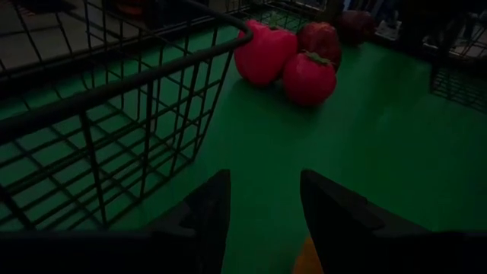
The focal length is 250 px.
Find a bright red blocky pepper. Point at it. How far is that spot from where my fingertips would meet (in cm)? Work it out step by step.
Where the fingertips would meet: pixel (268, 182), depth ≈ 11.0 cm
Bright red blocky pepper: pixel (262, 56), depth ≈ 30.4 cm
Ahead = object depth - fingertip depth = 30.4 - 11.0 = 19.4 cm
Right of the fingertips ≈ 1.2 cm
Down from the fingertips ≈ -12.1 cm
Distance = √(ahead² + right² + down²) = √(19.4² + 1.2² + (-12.1)²) = 22.9 cm
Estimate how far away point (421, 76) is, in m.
0.491
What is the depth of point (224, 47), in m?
0.125
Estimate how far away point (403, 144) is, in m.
0.302
